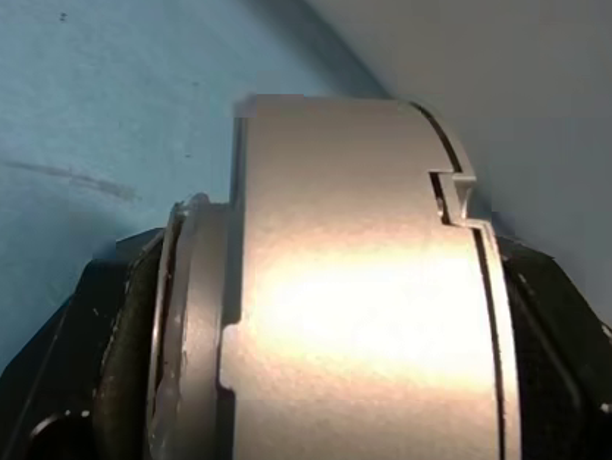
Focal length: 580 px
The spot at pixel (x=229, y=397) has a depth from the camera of 61 mm.
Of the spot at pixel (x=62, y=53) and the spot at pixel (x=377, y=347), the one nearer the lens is the spot at pixel (x=377, y=347).
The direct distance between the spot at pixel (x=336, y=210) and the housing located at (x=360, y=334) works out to 15 mm.
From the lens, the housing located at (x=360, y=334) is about 64 mm away.
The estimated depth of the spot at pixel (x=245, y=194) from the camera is 72 mm.
